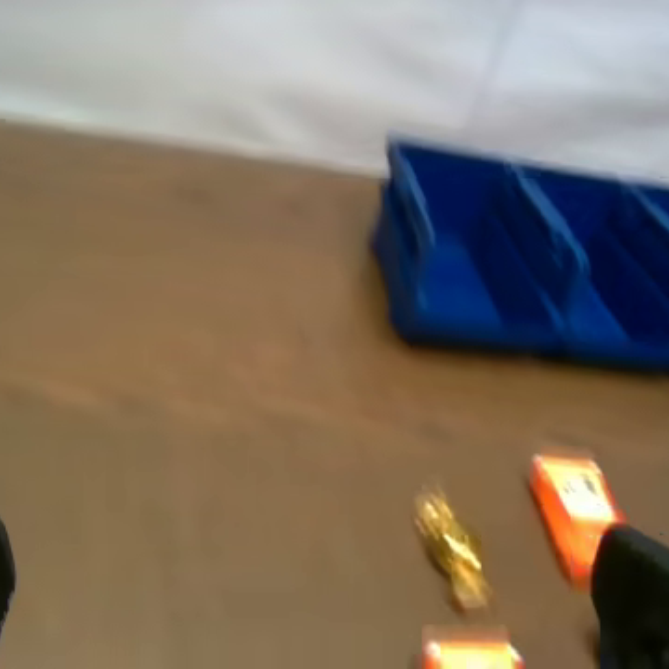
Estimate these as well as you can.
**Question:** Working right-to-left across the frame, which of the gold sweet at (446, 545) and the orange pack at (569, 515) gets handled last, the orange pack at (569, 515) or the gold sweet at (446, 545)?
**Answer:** the gold sweet

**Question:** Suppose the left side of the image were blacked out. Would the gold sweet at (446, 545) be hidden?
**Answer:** no

